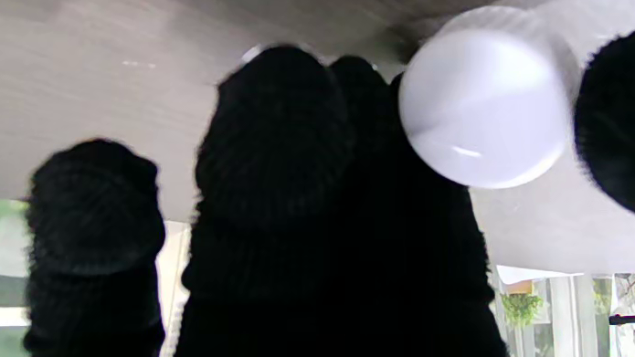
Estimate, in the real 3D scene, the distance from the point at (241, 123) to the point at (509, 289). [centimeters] That's roughly 100.2 cm.
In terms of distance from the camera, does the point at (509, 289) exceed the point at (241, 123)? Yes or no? yes
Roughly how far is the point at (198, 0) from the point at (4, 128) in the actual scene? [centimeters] approx 12.5 cm
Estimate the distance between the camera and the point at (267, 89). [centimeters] Depth: 5.9 cm.
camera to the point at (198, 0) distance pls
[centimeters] The depth is 8.9 cm.
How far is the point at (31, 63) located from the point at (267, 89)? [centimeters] 8.8 cm or so.
